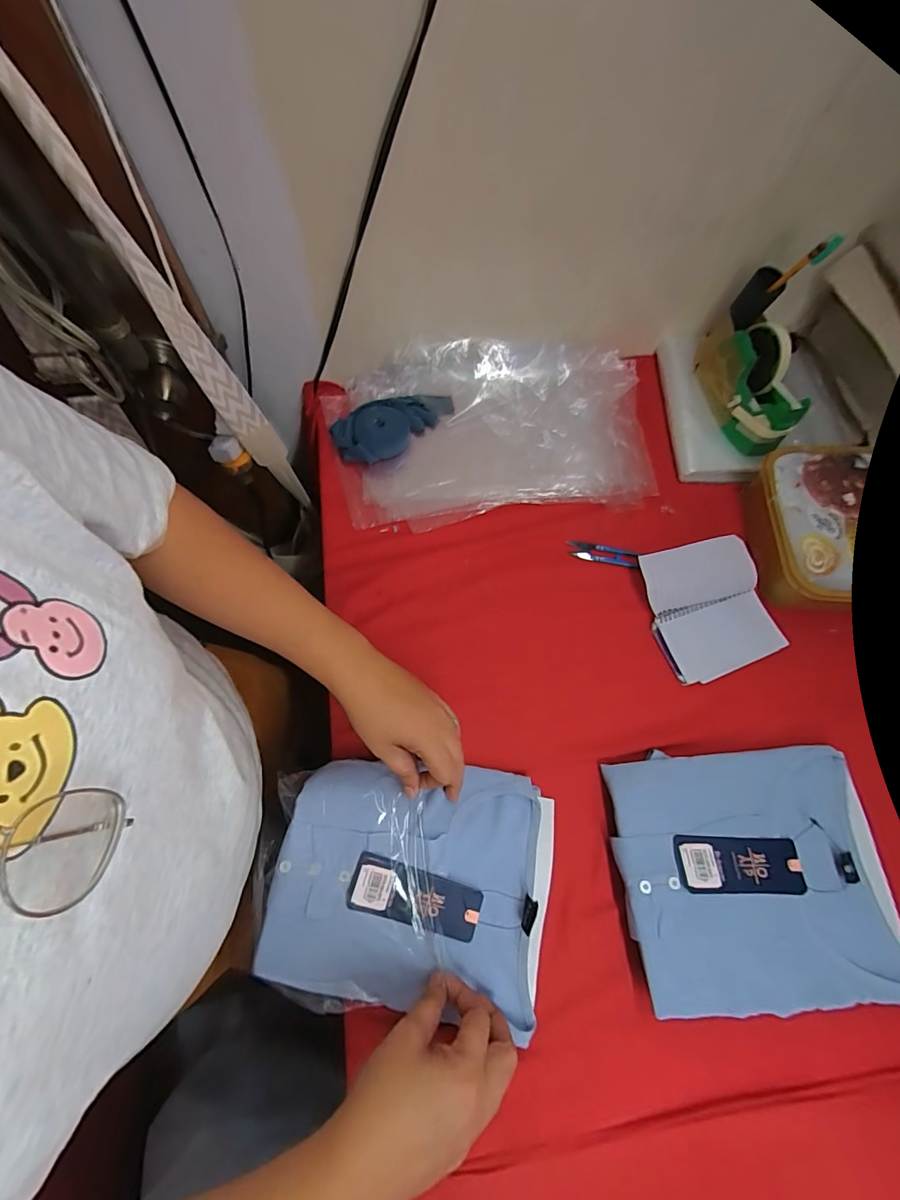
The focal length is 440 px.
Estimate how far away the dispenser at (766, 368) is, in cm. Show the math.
Edge pixels: (724, 318), (780, 444)
True span ≈ 18.4 cm
Span in the image = sqrt((780 - 724)^2 + (444 - 318)^2) = 138 px
Distance from the camera = focal length * true span / span in the image = 440 * 18.4 / 138 = 58.7 cm
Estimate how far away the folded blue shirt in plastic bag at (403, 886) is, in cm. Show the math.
Edge pixels: (277, 855), (545, 914)
True span ≈ 25.9 cm
Span in the image = sqrt((545 - 277)^2 + (914 - 855)^2) = 274 px
Distance from the camera = focal length * true span / span in the image = 440 * 25.9 / 274 = 41.6 cm
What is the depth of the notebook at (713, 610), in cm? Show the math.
Edge pixels: (680, 546), (735, 671)
True span ≈ 16.4 cm
Span in the image = sqrt((735 - 680)^2 + (671 - 546)^2) = 137 px
Distance from the camera = focal length * true span / span in the image = 440 * 16.4 / 137 = 52.7 cm
